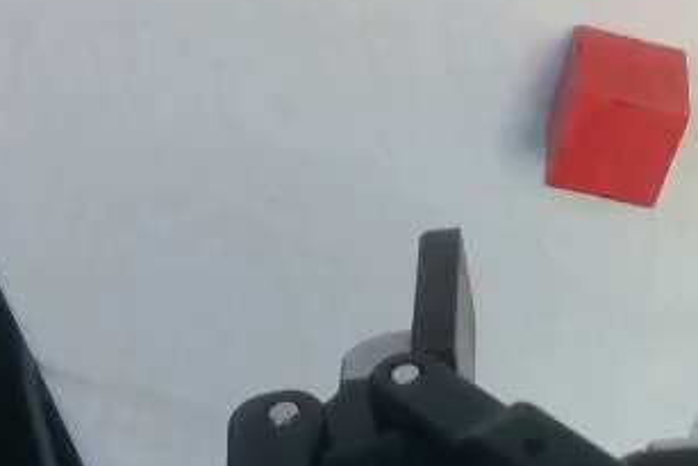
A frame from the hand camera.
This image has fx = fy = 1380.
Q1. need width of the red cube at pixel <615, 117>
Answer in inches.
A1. It's about 2.1 inches across.

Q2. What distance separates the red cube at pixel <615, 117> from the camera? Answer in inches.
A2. Estimated at 21.9 inches.

